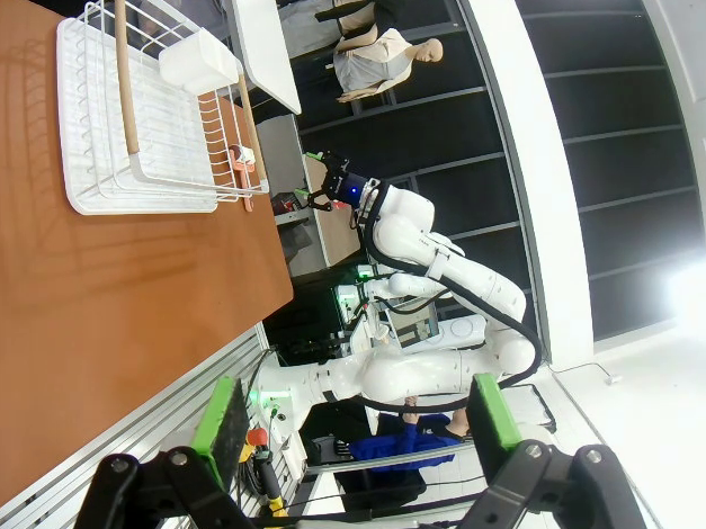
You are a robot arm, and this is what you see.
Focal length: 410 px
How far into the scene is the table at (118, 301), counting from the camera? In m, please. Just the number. 0.49
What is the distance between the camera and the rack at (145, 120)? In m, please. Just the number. 0.63
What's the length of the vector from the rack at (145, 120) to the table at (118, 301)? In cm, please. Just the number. 34
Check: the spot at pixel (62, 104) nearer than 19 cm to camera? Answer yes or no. no
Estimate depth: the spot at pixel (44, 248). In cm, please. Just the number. 38
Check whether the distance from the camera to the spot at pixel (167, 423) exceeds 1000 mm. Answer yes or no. no
